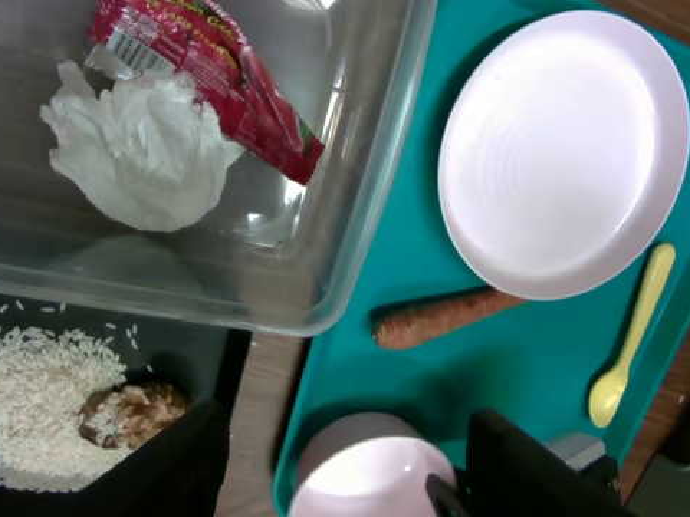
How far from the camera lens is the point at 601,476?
0.809 ft

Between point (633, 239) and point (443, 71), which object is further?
point (633, 239)

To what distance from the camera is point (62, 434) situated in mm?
288

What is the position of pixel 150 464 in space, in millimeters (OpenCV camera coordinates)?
(-28, 29, 66)

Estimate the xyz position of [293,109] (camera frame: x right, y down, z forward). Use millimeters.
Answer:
(-29, -84, 264)

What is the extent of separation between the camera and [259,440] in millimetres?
341

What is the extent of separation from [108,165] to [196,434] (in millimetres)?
197

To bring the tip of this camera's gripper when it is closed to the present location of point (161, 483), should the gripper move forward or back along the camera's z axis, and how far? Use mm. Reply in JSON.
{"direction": "back", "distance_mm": 31}

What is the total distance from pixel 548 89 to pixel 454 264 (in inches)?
5.19

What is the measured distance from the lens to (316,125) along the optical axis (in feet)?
0.92

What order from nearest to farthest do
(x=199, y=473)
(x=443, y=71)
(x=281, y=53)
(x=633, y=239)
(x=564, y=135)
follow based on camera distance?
(x=199, y=473)
(x=281, y=53)
(x=443, y=71)
(x=564, y=135)
(x=633, y=239)

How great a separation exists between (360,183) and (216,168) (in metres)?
0.09

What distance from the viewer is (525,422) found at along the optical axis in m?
0.39

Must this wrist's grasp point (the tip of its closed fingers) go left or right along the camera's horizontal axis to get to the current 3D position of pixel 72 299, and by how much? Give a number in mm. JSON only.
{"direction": "left", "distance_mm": 107}

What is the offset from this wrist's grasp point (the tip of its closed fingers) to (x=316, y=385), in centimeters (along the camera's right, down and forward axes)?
(-2.0, 5.7, 24.0)

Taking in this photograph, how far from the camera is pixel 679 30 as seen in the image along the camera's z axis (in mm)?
321

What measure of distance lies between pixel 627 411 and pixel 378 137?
35.9 cm

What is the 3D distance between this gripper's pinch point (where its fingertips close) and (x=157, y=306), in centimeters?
12.1

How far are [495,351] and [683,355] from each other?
0.634 ft

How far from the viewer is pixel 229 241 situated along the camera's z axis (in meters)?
0.29

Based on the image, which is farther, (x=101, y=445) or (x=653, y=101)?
(x=653, y=101)

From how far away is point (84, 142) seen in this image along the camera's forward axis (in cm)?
22.6

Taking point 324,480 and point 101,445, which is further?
point 324,480

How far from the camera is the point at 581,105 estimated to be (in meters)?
0.32

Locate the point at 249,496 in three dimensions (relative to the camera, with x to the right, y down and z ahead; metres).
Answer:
(-0.073, 0.181, 0.353)

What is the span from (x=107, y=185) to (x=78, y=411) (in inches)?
5.81

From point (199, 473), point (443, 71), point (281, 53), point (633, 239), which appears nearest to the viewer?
point (199, 473)
